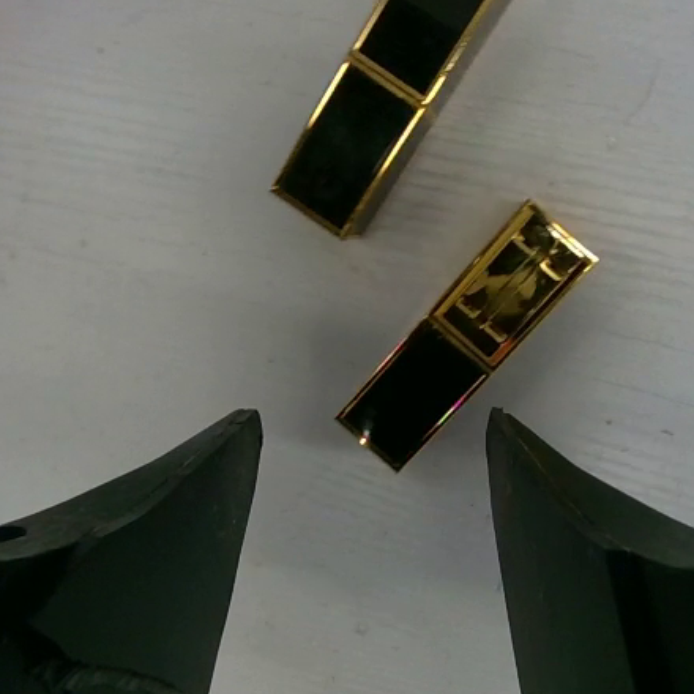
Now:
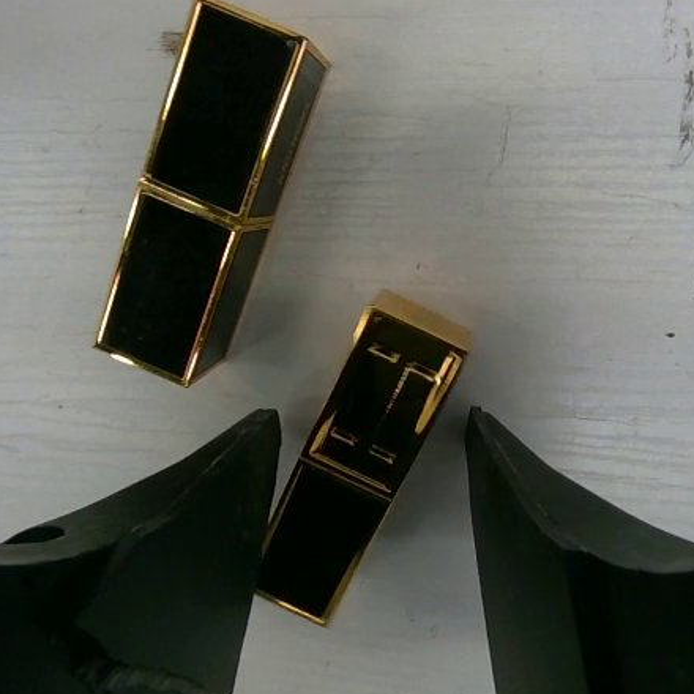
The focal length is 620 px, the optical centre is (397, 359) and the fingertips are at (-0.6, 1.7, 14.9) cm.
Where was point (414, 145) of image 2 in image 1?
[569, 78]
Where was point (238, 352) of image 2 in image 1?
[375, 231]
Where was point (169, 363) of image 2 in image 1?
[332, 215]
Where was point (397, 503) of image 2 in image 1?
[493, 380]
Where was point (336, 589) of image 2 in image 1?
[422, 436]
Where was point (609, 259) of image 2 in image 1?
out of view
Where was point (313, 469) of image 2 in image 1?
[432, 328]
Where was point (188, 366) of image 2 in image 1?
[348, 221]
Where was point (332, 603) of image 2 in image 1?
[413, 446]
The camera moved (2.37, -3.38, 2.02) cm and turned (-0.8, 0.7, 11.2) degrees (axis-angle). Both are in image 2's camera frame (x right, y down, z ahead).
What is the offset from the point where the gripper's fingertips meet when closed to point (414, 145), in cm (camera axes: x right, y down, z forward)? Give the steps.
Match in image 1: (569, 78)
Lens distortion: small
With the camera's turn undone = (569, 78) rotated by (0.8, -0.7, -11.2) degrees = (503, 41)
Parallax in y = 41 - 145 = -104 px
Pixels from centre = 41 - 359 = -318 px
Depth = (focal length × move down - pixels from centre × move ahead) / parallax = (620 × (-3.38) - (-318) × 2.02) / (-104) = (-2095.6 - (-642.36)) / (-104) = -1453.24 / (-104) = 14.0 cm
Right of the camera = (x - centre x) × depth / focal length = (414 - 397) × 14.0 / 620 = 0.4 cm
Down from the camera = (y - centre y) × depth / focal length = (145 - 359) × 14.0 / 620 = -4.8 cm
Offset = (right, down, depth) - fingertips = (0.4, -4.8, 14.0) - (-0.6, 1.7, 14.9) = (1.0, -6.5, -0.9) cm
Between the fingers? no
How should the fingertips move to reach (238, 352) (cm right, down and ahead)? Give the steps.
Match in image 1: (375, 231)
Lens distortion: small
With the camera's turn undone = (375, 231) rotated by (0.8, -0.7, -11.2) degrees = (342, 229)
Parallax in y = 229 - 352 = -123 px
Pixels from centre = 229 - 359 = -130 px
Depth = (focal length × move down - pixels from centre × move ahead) / parallax = (620 × (-3.38) - (-130) × 2.02) / (-123) = (-2095.6 - (-262.6)) / (-123) = -1833 / (-123) = 14.9 cm
Right of the camera = (x - centre x) × depth / focal length = (238 - 397) × 14.9 / 620 = -3.8 cm
Down from the camera = (y - centre y) × depth / focal length = (352 - 359) × 14.9 / 620 = -0.2 cm
Offset = (right, down, depth) - fingertips = (-3.8, -0.2, 14.9) - (-0.6, 1.7, 14.9) = (-3.2, -1.9, 0.0) cm
Between the fingers? maybe
